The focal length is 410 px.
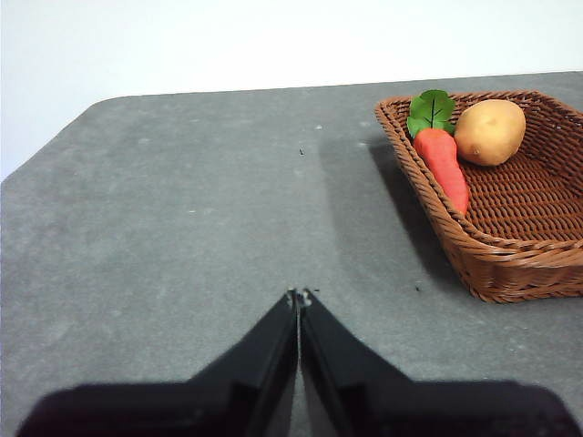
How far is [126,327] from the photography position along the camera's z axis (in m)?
0.280

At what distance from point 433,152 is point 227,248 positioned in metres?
0.210

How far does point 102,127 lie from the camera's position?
602 mm

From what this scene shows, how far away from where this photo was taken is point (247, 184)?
43.8cm

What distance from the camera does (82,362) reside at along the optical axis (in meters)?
0.257

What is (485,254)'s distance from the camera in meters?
0.235

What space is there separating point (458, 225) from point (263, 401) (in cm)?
20.6

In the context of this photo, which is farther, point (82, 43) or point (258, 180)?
point (82, 43)

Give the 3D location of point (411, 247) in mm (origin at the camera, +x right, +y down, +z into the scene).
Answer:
(93, 23, 340)

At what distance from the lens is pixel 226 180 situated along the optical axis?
44.8cm

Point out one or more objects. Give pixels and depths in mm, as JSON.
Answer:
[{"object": "wicker basket", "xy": [510, 255], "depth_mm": 230}]

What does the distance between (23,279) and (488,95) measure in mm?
484

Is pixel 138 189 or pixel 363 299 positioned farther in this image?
pixel 138 189

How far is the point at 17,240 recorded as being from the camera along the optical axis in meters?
0.367

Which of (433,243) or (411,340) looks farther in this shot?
(433,243)

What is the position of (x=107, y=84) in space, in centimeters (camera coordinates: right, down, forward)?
(-32.3, -22.8, 70.2)

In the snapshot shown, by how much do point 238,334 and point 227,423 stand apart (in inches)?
8.93

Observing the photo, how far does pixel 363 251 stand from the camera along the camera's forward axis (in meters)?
0.338
